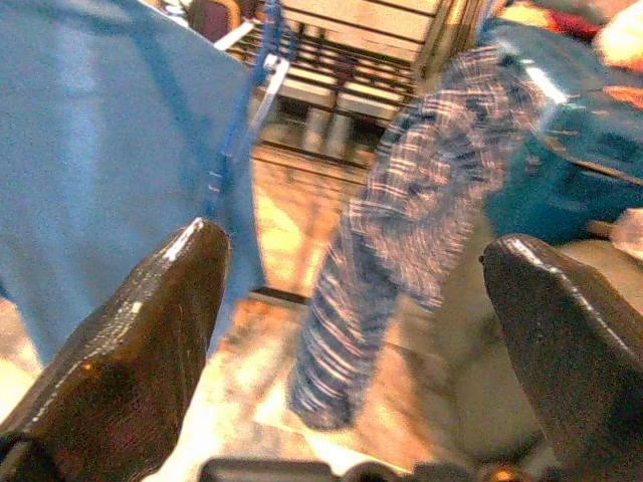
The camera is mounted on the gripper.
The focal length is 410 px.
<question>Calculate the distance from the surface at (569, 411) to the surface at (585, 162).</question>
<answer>61.5 centimetres or so.</answer>
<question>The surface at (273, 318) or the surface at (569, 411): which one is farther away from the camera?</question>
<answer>The surface at (273, 318) is further.</answer>
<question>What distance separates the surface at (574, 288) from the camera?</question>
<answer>The surface at (574, 288) sits about 7.1 centimetres away.</answer>
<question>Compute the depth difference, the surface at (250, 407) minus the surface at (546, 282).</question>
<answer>By about 72.3 centimetres.</answer>
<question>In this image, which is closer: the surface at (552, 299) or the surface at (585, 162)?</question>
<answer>The surface at (552, 299).</answer>
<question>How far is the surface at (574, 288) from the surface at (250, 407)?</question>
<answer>Just about 82.4 centimetres.</answer>
